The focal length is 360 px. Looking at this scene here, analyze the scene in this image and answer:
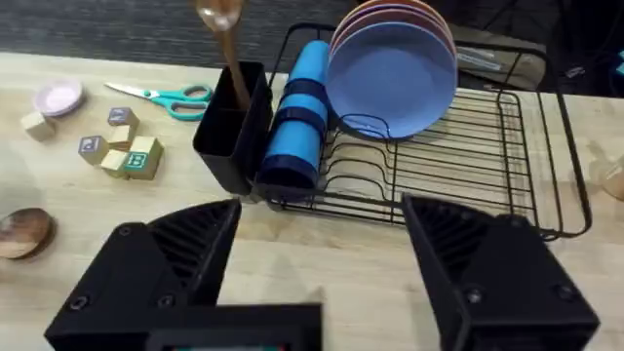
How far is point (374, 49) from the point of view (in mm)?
473

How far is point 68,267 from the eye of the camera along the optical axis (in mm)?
463

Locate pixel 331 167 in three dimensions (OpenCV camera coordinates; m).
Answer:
(0.022, -0.005, 0.538)

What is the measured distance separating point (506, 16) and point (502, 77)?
61.5 cm

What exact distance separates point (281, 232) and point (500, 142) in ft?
1.205

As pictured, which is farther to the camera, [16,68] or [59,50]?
[59,50]

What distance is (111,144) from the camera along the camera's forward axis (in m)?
0.533

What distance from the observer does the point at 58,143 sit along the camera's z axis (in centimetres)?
56.7

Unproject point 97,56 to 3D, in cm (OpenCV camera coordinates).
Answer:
(-121.0, -63.6, 197.4)

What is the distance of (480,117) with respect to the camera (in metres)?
0.586

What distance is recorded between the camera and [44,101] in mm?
602

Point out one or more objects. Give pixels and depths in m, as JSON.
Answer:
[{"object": "blue cylinder", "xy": [296, 111], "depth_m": 0.477}, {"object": "rack", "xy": [458, 167], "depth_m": 0.535}]

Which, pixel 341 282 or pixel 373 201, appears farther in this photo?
pixel 341 282

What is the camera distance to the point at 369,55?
48.0cm

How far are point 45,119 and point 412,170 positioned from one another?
573 millimetres

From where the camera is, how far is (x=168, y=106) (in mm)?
592

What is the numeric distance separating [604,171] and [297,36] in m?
1.716

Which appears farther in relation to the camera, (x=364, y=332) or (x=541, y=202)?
(x=541, y=202)
